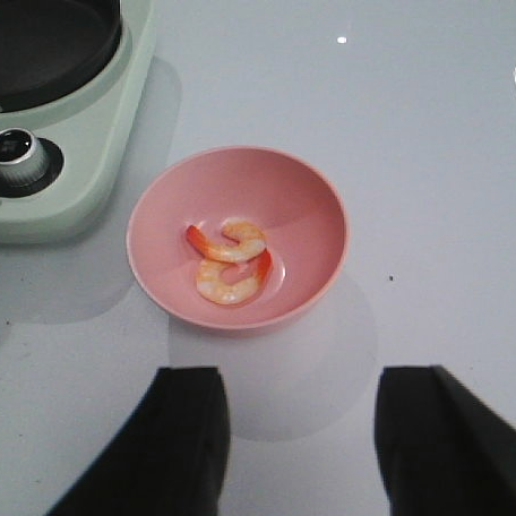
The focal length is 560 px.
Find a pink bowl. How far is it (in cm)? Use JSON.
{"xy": [263, 186], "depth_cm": 38.3}
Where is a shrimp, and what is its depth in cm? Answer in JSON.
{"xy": [213, 287], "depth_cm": 36.8}
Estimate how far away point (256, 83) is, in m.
0.497
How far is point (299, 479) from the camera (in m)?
0.318
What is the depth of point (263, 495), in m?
0.314
